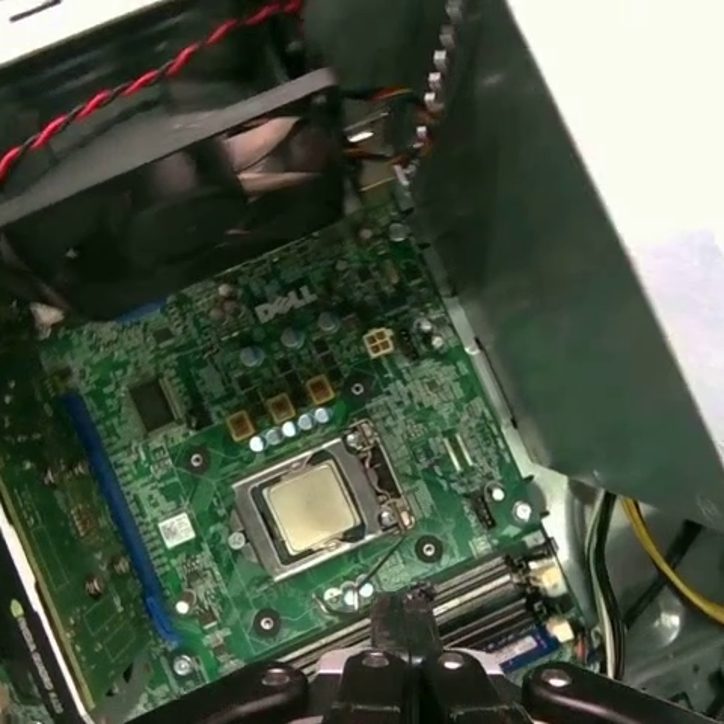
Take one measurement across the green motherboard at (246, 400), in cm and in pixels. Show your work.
Real size ~ 17.9 cm
Edge pixels: (7, 510), (446, 309)
Apparent size = sqrt((446 - 7)**2 + (510 - 309)**2) = 483 px
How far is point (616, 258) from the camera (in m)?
0.124
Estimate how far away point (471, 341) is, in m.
0.268
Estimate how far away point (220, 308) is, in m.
0.253
